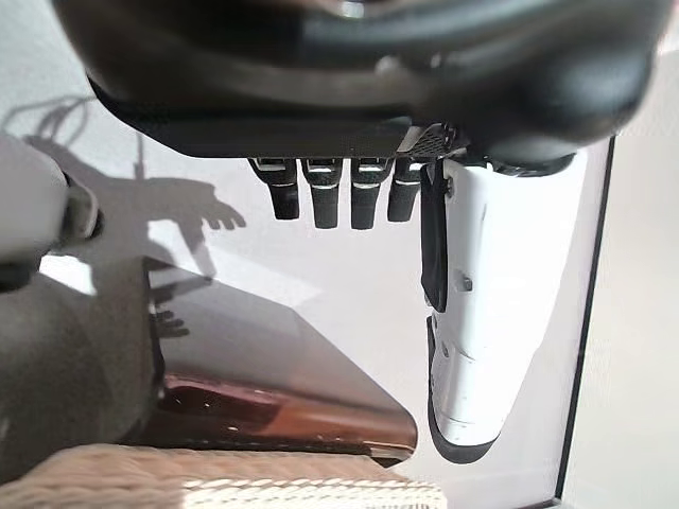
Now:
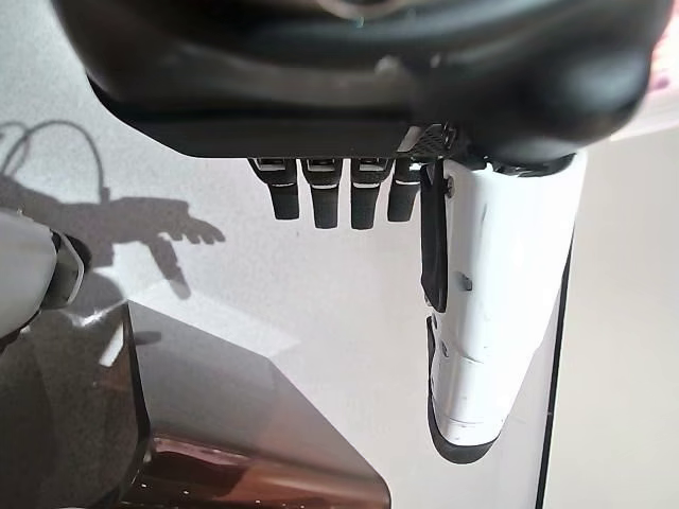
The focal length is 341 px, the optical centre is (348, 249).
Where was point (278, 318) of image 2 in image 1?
[300, 270]
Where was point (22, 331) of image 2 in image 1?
[51, 292]
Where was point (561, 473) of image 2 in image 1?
[597, 410]
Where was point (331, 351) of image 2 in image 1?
[356, 300]
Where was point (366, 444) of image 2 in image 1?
[397, 388]
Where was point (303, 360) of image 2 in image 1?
[329, 309]
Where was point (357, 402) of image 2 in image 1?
[385, 348]
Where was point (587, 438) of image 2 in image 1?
[624, 375]
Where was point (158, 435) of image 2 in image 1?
[174, 373]
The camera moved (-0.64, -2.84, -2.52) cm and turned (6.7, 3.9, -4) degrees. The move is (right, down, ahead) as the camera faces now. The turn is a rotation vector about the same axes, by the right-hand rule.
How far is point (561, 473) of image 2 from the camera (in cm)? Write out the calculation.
In image 1: (597, 410)
Lens distortion: small
Corrected for the turn = (597, 410) rotated by (-6.7, -3.9, 4) degrees = (565, 470)
Shift in x = 565 - 561 = 4 px, too small to triangulate
Depth by eye ≈ 111.5 cm
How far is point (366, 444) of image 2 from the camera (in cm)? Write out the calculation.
In image 1: (397, 388)
Lens distortion: small
Corrected for the turn = (397, 388) rotated by (-6.7, -3.9, 4) degrees = (364, 438)
Shift in y = 438 - 444 = -6 px, too small to triangulate
Depth by eye ≈ 80.4 cm
